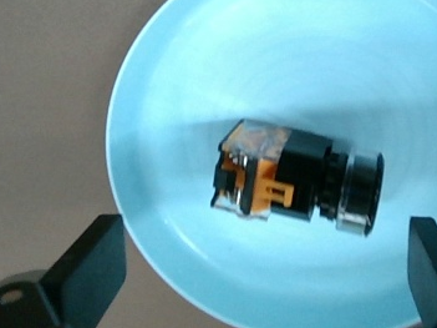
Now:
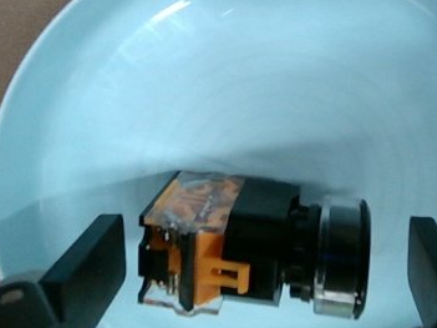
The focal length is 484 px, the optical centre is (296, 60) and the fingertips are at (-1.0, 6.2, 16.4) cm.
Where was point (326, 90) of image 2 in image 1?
[360, 69]
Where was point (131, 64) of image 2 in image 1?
[215, 35]
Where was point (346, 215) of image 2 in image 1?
[366, 162]
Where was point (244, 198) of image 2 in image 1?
[292, 142]
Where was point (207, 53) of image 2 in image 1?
[272, 32]
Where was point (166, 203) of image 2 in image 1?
[236, 138]
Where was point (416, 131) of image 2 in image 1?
[426, 106]
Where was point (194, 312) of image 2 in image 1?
[250, 217]
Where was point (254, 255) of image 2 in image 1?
[297, 180]
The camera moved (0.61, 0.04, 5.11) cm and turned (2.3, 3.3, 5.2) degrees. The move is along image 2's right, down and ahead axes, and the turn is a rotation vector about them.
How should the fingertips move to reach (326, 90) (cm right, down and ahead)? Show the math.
Match in image 1: (360, 69)
Lens distortion: small
Corrected for the turn = (360, 69) rotated by (-2.3, -3.3, -5.2) degrees = (333, 84)
Disparity in x = 333 − 326 = 7 px, too small to triangulate
Depth ≈ 16.0 cm
Right of the camera = (x − centre x) × depth ÷ focal length = (326 − 296) × 16.0 ÷ 484 = 1.0 cm
Down from the camera = (y − centre y) × depth ÷ focal length = (90 − 60) × 16.0 ÷ 484 = 1.0 cm
Offset = (right, down, depth) − fingertips = (1.0, 1.0, 16.0) − (-1.0, 6.2, 16.4) = (2.0, -5.2, -0.4) cm
Between the fingers? no
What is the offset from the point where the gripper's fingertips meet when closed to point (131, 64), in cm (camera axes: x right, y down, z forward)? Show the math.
Match in image 1: (215, 35)
Lens distortion: small
Corrected for the turn = (215, 35) rotated by (-2.3, -3.3, -5.2) degrees = (185, 63)
Disparity in x = 185 − 131 = 54 px
Pixels from centre = 185 − 296 = -111 px
Depth = (focal length × move right − pixels from centre × move ahead) ÷ disparity = (484 × 0.61 − (-111) × 5.11) ÷ 54 = (295.24 − (-567.21)) ÷ 54 = 862.45 ÷ 54 = 16.0 cm
Right of the camera = (x − centre x) × depth ÷ focal length = (131 − 296) × 16.0 ÷ 484 = -5.5 cm
Down from the camera = (y − centre y) × depth ÷ focal length = (64 − 60) × 16.0 ÷ 484 = 0.1 cm
Offset = (right, down, depth) − fingertips = (-5.5, 0.1, 16.0) − (-1.0, 6.2, 16.4) = (-4.5, -6.1, -0.4) cm
Between the fingers? no
